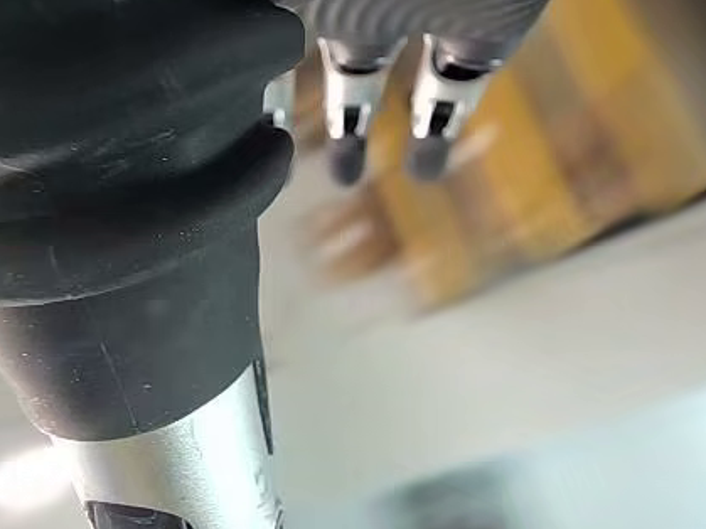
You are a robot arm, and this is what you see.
Tell me: the spot at pixel 71,332 or the spot at pixel 218,489, which is nearer the camera?
Answer: The spot at pixel 71,332.
How much farther from the camera is the spot at pixel 353,69 than the spot at pixel 76,263? Give it in mm.
Answer: Approximately 81 millimeters.
How far does the camera sit from the spot at pixel 280,164? Give it in mm.
Answer: Approximately 73 millimeters.
Are the camera and the spot at pixel 221,376 more than 200 millimeters apart? Write 1 for yes and 0 for no.
Answer: 0
Report the point-to-point distance between the spot at pixel 280,164 and the spot at pixel 218,489. Give it in mm.
Answer: Approximately 66 millimeters.
Give me the depth of the spot at pixel 233,358. Give it in mm.
Answer: Approximately 90 millimeters.
